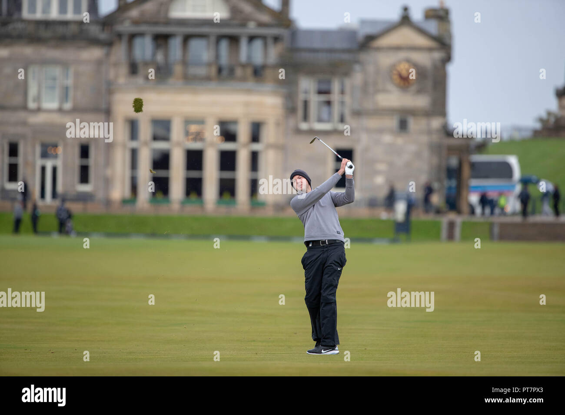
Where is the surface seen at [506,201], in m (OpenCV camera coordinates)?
(13.81, -0.39, 57.19)

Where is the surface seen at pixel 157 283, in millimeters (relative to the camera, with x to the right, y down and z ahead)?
(-2639, 1616, 19625)

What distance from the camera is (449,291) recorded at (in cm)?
1886

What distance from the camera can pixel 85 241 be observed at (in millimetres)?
33562

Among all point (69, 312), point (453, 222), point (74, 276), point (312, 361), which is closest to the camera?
point (312, 361)

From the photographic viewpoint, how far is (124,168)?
167 ft

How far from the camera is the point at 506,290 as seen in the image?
1922 centimetres

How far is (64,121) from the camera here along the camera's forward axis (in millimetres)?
52656

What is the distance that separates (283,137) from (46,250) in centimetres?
2543

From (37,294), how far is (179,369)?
7.90 m

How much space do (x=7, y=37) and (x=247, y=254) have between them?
1177 inches

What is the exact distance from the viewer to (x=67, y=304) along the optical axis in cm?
1578

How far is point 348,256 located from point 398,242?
386 inches

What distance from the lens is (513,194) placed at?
57.9 meters

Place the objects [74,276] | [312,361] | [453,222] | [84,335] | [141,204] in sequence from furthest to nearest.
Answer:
[141,204] > [453,222] > [74,276] > [84,335] > [312,361]

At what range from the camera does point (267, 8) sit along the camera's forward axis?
51.5 metres

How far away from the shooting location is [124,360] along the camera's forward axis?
10203mm

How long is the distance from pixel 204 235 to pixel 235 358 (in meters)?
28.8

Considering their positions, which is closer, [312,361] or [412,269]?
[312,361]

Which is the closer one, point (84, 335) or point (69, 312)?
point (84, 335)

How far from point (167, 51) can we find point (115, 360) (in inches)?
1705

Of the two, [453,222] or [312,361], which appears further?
[453,222]
